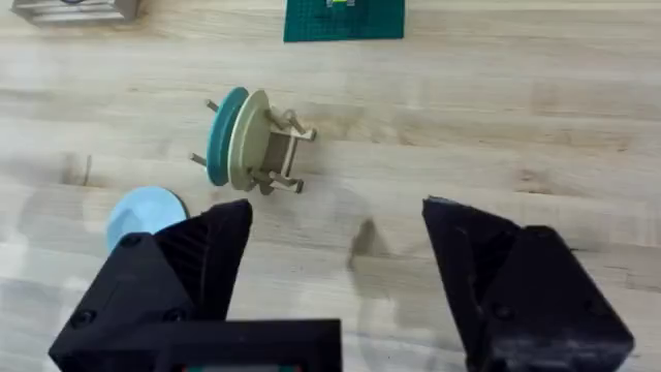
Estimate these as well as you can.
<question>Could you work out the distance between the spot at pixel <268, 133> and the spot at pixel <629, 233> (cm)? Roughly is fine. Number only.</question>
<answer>41</answer>
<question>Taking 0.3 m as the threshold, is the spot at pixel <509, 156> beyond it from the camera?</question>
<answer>Yes.</answer>
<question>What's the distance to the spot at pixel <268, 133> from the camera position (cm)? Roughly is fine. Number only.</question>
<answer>46</answer>
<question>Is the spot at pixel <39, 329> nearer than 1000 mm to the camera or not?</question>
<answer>Yes.</answer>
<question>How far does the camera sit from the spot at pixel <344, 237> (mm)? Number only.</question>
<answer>453</answer>
